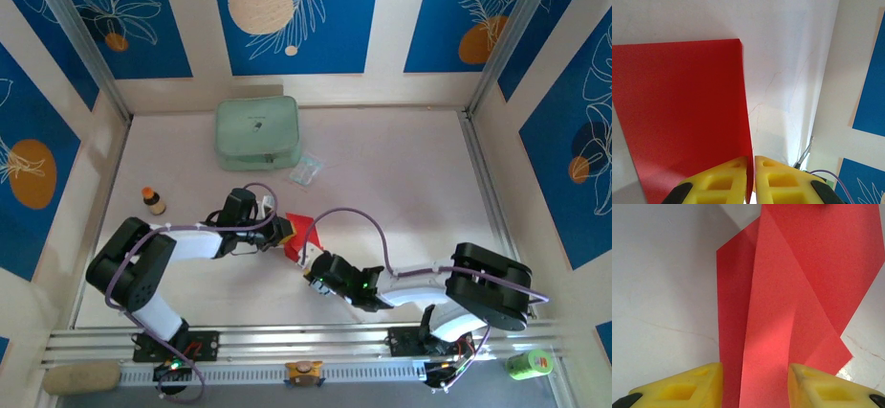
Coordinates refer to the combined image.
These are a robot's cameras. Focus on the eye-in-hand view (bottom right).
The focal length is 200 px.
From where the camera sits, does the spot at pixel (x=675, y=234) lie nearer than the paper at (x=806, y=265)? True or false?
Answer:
False
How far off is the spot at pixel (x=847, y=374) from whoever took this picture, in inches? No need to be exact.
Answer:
About 5 inches
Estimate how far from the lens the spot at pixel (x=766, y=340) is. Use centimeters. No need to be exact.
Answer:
About 10 centimeters
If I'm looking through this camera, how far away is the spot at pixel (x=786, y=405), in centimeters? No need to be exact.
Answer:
About 10 centimeters
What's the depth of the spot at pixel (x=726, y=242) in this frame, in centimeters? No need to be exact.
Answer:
About 14 centimeters
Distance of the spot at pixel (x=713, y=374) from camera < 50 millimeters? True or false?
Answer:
False
